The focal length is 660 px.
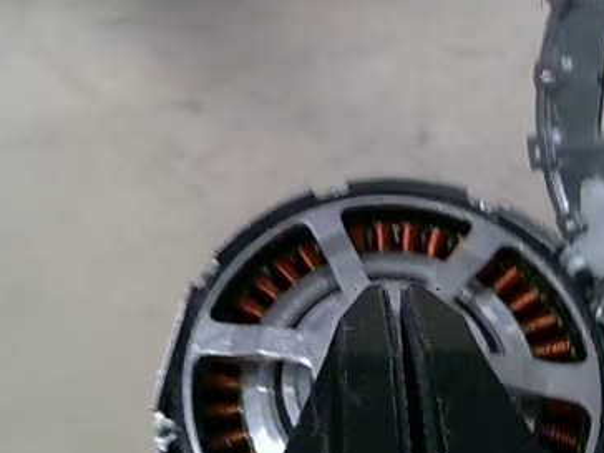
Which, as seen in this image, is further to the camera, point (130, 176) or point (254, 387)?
point (130, 176)

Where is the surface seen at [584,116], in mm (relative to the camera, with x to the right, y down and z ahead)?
(54, -21, 122)

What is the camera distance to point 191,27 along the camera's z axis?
0.748 ft

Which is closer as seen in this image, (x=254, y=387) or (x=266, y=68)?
(x=254, y=387)

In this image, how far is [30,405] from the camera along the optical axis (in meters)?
0.152

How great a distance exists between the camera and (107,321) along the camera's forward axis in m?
0.163

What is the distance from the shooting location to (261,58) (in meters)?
0.213

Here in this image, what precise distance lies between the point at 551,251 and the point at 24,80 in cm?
18.0

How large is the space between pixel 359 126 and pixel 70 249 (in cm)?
8.7

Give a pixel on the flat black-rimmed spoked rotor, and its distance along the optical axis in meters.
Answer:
(347, 263), 0.132 meters

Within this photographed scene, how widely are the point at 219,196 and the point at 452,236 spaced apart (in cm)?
7.1

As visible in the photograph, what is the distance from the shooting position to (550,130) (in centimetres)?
12.7

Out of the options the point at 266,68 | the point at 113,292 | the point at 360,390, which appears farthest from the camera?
the point at 266,68

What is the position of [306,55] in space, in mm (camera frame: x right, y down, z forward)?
(1, -56, 212)

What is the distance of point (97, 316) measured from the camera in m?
0.164

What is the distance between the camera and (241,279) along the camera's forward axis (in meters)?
0.133

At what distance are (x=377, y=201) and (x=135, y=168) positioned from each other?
0.085 m

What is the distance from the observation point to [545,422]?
11.7 centimetres
